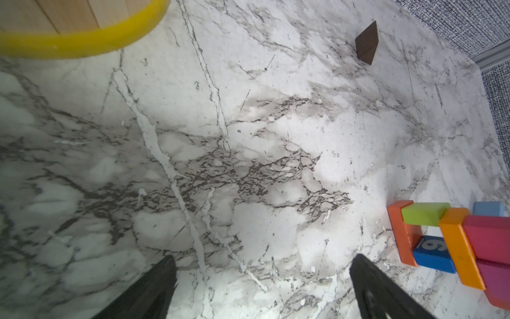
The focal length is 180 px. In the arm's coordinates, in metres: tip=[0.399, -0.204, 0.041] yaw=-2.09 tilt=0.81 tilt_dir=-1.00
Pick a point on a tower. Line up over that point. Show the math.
Tower: at (455, 243)
Spot straight below the gripper: (238, 252)
Offset right in the image ≈ 0.178 m
Offset up in the image ≈ -0.001 m
Image right, in the arm's axes = (cos(yaw), sin(yaw)) = (cos(-2.09), sin(-2.09)) = (-0.496, -0.868)
Image up, in the arm's axes = (-sin(yaw), cos(yaw)) = (0.868, -0.496)
Move = offset right * image right + offset up * image up = 0.178 * (-0.496, -0.868) + (-0.001) * (0.868, -0.496) = (-0.089, -0.154) m
Target = tip + move = (0.399, -0.204) + (-0.089, -0.154) = (0.310, -0.358) m
Distance to move = sqrt((-0.089)^2 + (-0.154)^2) = 0.178 m
Lined up before moving (within 0.02 m)? 0.178 >= 0.02, so no
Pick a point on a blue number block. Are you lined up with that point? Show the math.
Blue number block: at (432, 252)
Spot straight below the gripper: (238, 252)
Offset right in the image ≈ 0.188 m
Offset up in the image ≈ -0.012 m
Image right, in the arm's axes = (cos(yaw), sin(yaw)) = (cos(-2.09), sin(-2.09)) = (-0.496, -0.868)
Image up, in the arm's axes = (-sin(yaw), cos(yaw)) = (0.868, -0.496)
Move = offset right * image right + offset up * image up = 0.188 * (-0.496, -0.868) + (-0.012) * (0.868, -0.496) = (-0.104, -0.157) m
Target = tip + move = (0.399, -0.204) + (-0.104, -0.157) = (0.295, -0.361) m
Distance to move = sqrt((-0.104)^2 + (-0.157)^2) = 0.188 m
Lined up (within 0.02 m)? 0.188 >= 0.02, so no
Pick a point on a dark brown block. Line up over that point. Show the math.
Dark brown block: at (366, 44)
Spot straight below the gripper: (238, 252)
Offset right in the image ≈ 0.154 m
Offset up in the image ≈ 0.214 m
Image right, in the arm's axes = (cos(yaw), sin(yaw)) = (cos(-2.09), sin(-2.09)) = (-0.496, -0.868)
Image up, in the arm's axes = (-sin(yaw), cos(yaw)) = (0.868, -0.496)
Move = offset right * image right + offset up * image up = 0.154 * (-0.496, -0.868) + 0.214 * (0.868, -0.496) = (0.109, -0.240) m
Target = tip + move = (0.399, -0.204) + (0.109, -0.240) = (0.508, -0.444) m
Distance to move = sqrt(0.109^2 + (-0.240)^2) = 0.264 m
Lined up before moving (within 0.02 m)? 0.264 >= 0.02, so no
